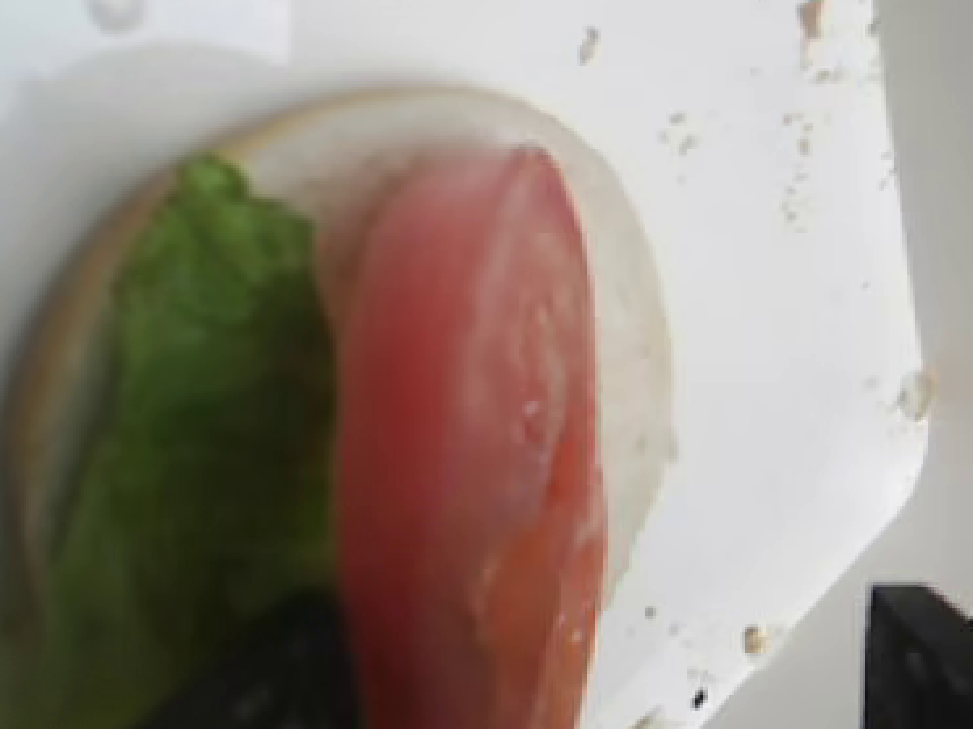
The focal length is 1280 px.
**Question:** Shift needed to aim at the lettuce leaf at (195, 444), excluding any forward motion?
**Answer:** Left: 4.2 centimetres and up: 1.7 centimetres

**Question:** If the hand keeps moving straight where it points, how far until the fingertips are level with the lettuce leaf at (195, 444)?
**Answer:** 1.6 centimetres

